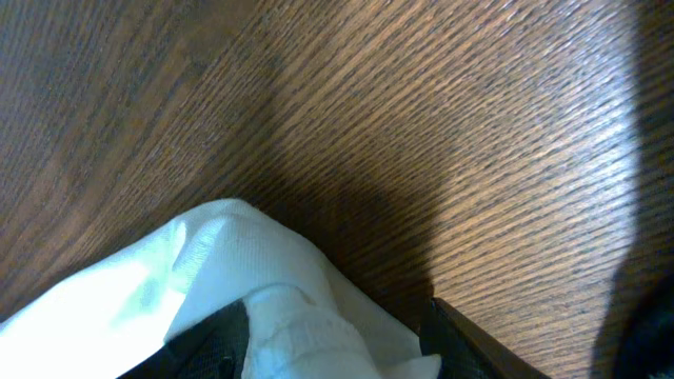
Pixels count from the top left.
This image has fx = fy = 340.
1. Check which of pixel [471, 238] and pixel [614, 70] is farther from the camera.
Pixel [471, 238].
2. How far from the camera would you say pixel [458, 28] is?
7.1cm.
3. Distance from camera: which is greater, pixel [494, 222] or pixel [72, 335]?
Pixel [72, 335].
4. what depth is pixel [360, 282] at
10.6cm.
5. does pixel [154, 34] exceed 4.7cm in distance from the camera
Yep.
